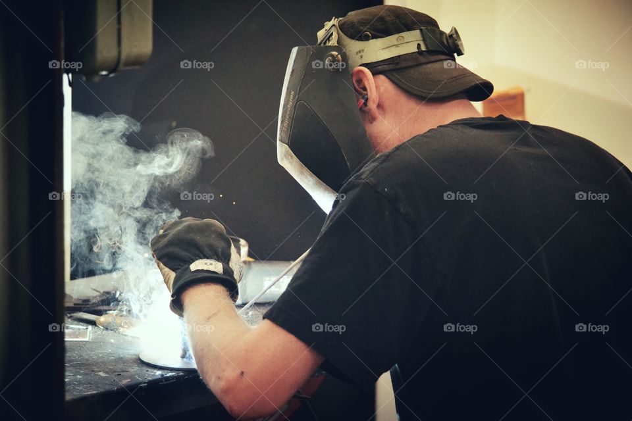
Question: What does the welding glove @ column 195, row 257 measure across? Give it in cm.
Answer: Just about 13.6 centimetres.

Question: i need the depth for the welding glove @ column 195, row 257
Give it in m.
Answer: About 1.150 metres from the camera.

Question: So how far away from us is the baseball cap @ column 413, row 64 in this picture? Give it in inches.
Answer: 46.0 inches.

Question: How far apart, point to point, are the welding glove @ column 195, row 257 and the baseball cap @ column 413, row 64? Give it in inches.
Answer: ~16.4 inches

